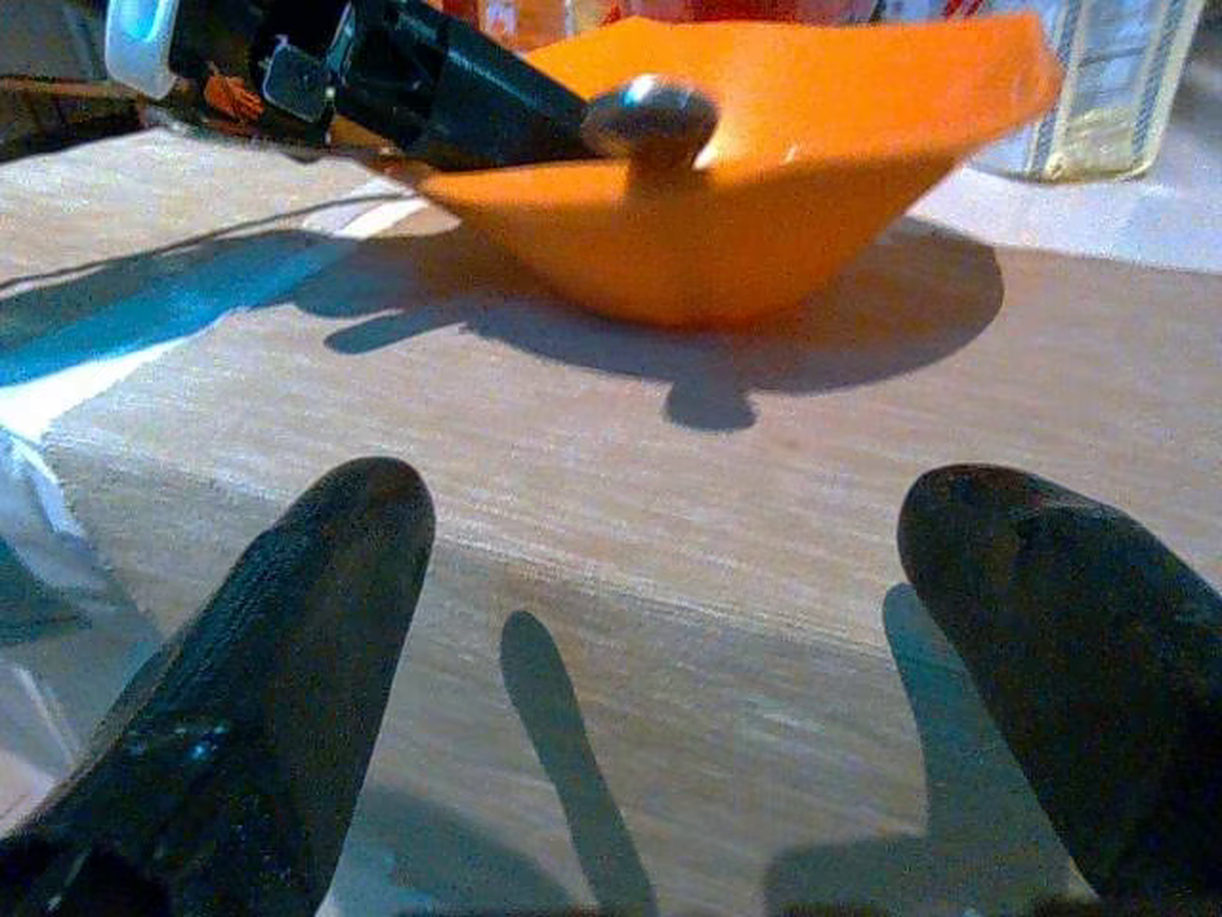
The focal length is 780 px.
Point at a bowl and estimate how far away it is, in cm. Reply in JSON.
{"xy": [760, 180], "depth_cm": 14.0}
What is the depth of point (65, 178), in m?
0.336
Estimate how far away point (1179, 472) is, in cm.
16.6
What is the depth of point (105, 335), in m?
0.215
